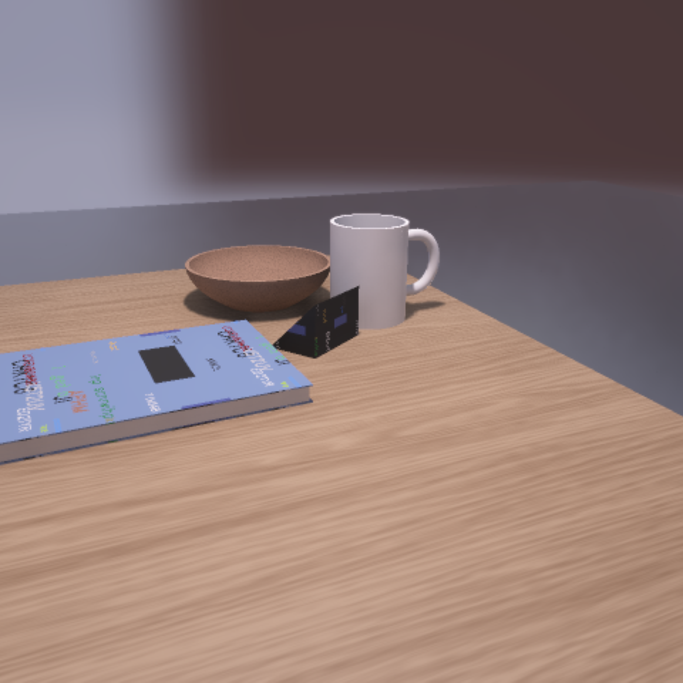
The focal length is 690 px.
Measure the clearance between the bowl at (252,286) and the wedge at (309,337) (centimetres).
3.3
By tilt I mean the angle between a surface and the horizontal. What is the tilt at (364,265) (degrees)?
90
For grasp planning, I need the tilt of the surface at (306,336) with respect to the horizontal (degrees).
90
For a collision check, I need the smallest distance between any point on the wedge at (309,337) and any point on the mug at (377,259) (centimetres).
1.1
